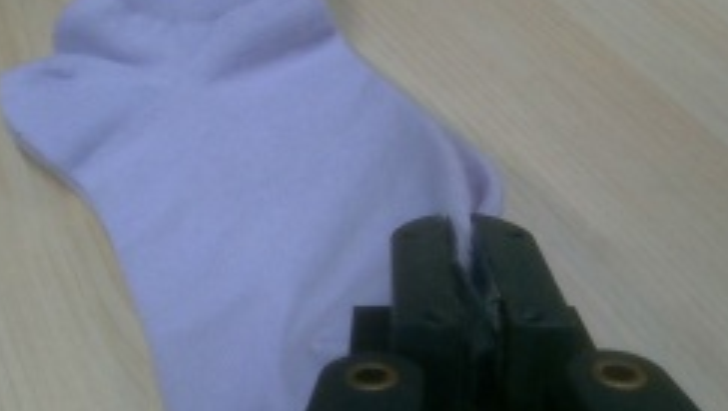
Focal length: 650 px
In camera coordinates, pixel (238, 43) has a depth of 19 centimetres.
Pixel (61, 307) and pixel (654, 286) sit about 15 centimetres from each other.
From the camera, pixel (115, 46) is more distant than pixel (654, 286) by 6 centimetres.
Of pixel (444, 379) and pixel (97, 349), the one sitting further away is pixel (97, 349).
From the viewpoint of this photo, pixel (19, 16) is 23 centimetres away.
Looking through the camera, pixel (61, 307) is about 17 centimetres away.
